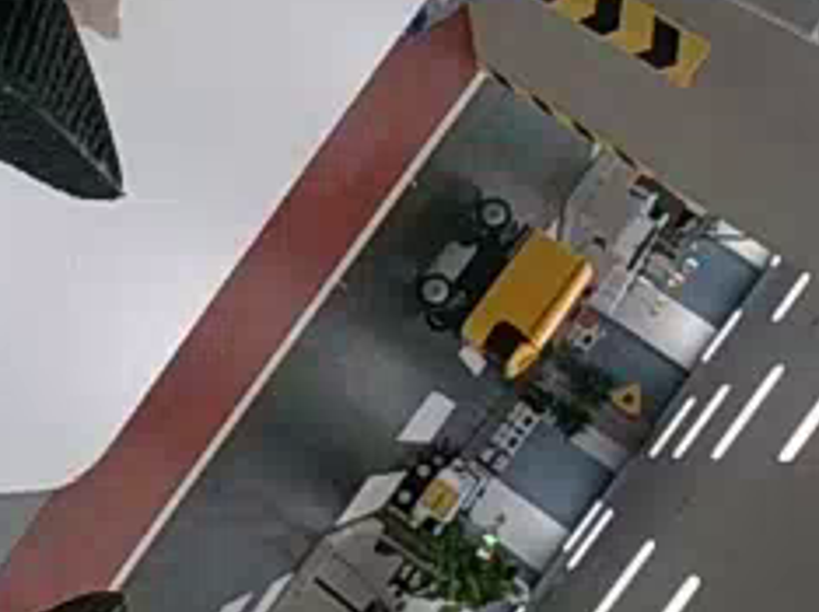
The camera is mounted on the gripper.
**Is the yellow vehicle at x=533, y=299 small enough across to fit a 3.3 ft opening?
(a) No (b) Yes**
(b) Yes

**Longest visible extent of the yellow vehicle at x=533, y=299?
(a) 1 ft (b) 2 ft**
(b) 2 ft

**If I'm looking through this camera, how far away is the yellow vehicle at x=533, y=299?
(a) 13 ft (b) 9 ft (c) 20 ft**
(a) 13 ft

